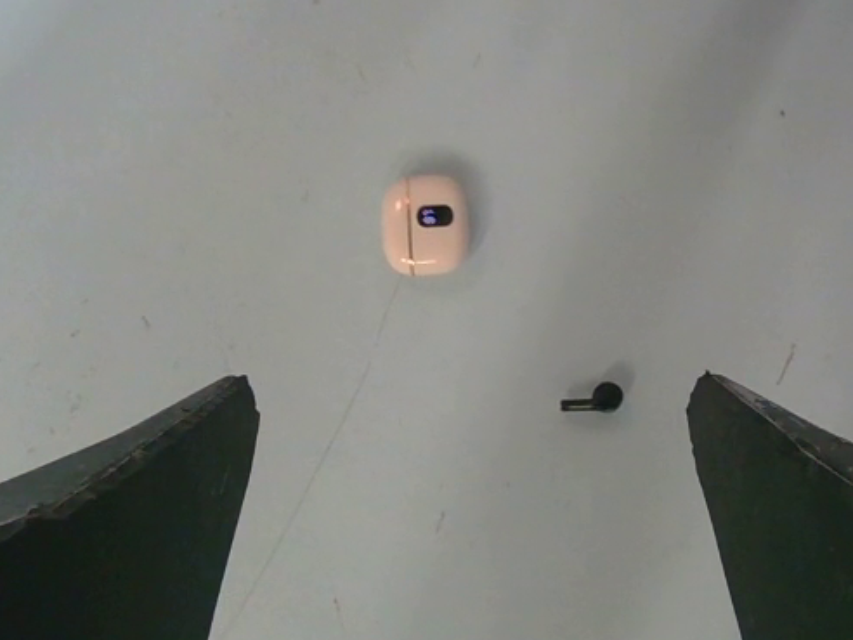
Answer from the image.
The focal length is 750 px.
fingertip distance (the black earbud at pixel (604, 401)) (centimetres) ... 23.1
